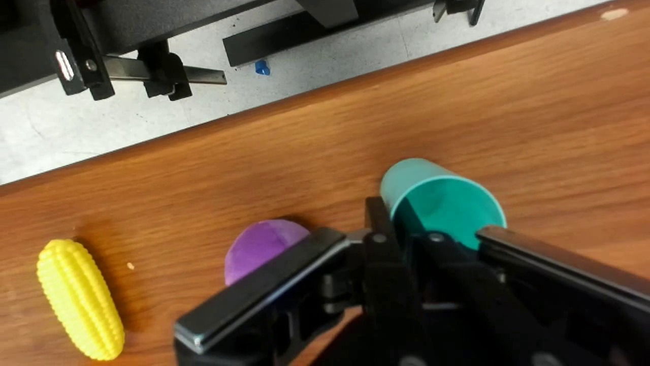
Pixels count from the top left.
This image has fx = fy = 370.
The cup near (409, 175) lies at roughly 18.4 cm from the camera.
In this photo, of the surface at (29, 143) and the surface at (592, 149), the one closer to the camera is the surface at (592, 149).
Taking the surface at (52, 208) as the reference, the surface at (190, 59) is farther away by 78.9 cm.
In this image, the depth of the surface at (133, 307) is roughly 27.7 cm.
Looking through the camera, the surface at (221, 132) is about 23.8 cm away.
The depth of the surface at (361, 86) is 21.8 cm.
The actual distance between the surface at (52, 208) and the cup near (409, 175) is close to 25.3 cm.
